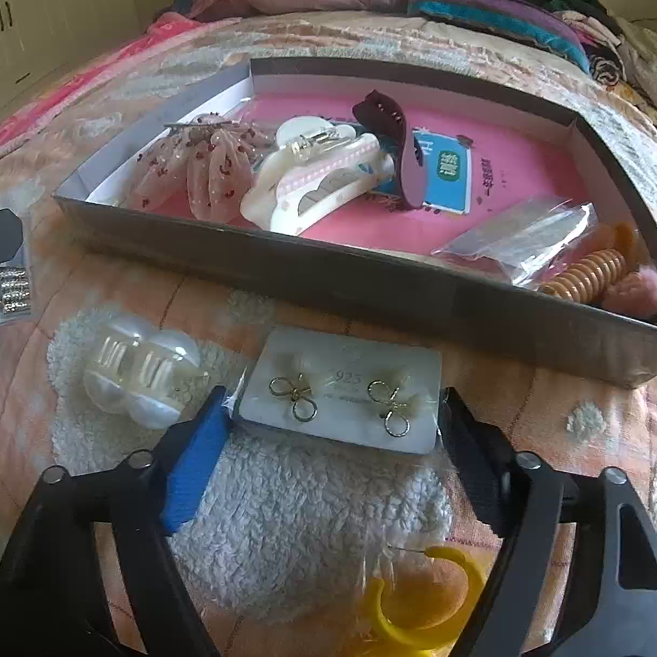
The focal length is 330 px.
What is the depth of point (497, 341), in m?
0.104
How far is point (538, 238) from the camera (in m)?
0.117
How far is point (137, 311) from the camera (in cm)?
12.8
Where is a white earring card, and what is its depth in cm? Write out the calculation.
Position in the image: (338, 367)
Opposite edges: (251, 373), (437, 404)
Apparent span = sqrt((437 - 251)**2 + (404 - 373)**2) = 189 px
Real span ~ 6.1 cm
Distance = focal length * real span / apparent span = 330 * 6.1 / 189 = 10.7 cm
